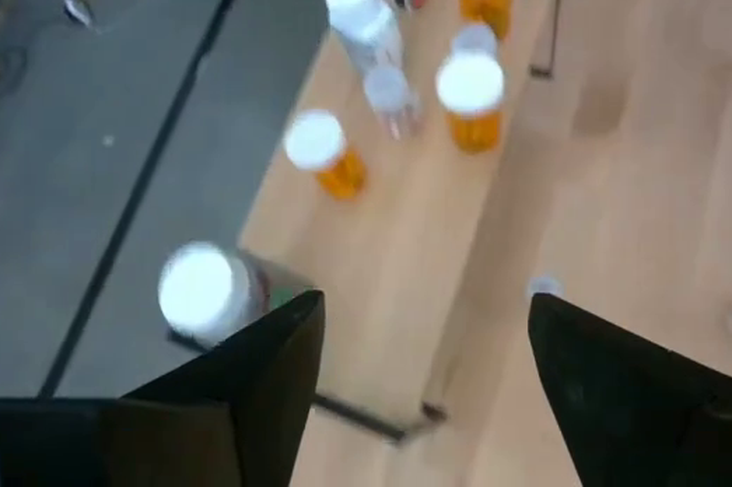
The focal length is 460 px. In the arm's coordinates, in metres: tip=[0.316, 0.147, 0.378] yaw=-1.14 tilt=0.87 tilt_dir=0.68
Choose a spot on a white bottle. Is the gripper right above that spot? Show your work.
White bottle: at (361, 16)
Spot straight below the gripper: (511, 439)
Gap right in the picture ≈ -0.059 m
Gap up in the picture ≈ 0.265 m
Picture right, in the arm's axes = (cos(yaw), sin(yaw)) = (cos(-1.14), sin(-1.14)) = (0.418, -0.909)
Picture up, in the arm's axes = (-sin(yaw), cos(yaw)) = (0.909, 0.418)
Move = gap right × picture right + gap up × picture up = -0.059 × (0.418, -0.909) + 0.265 × (0.909, 0.418) = (0.216, 0.164) m
New position = tip + move = (0.316, 0.147) + (0.216, 0.164) = (0.532, 0.311) m
Length of the move = √(0.216² + 0.164²) = 0.271 m
Lined up (within 0.02 m)? 0.271 ≥ 0.02, so no
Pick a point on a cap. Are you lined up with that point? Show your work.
Cap: at (315, 136)
Spot straight below the gripper: (511, 439)
Gap right in the picture ≈ -0.102 m
Gap up in the picture ≈ 0.185 m
Picture right, in the arm's axes = (cos(yaw), sin(yaw)) = (cos(-1.14), sin(-1.14)) = (0.418, -0.909)
Picture up, in the arm's axes = (-sin(yaw), cos(yaw)) = (0.909, 0.418)
Move = gap right × picture right + gap up × picture up = -0.102 × (0.418, -0.909) + 0.185 × (0.909, 0.418) = (0.126, 0.170) m
New position = tip + move = (0.316, 0.147) + (0.126, 0.170) = (0.442, 0.317) m
Length of the move = √(0.126² + 0.170²) = 0.212 m
Lined up (within 0.02 m)? 0.212 ≥ 0.02, so no
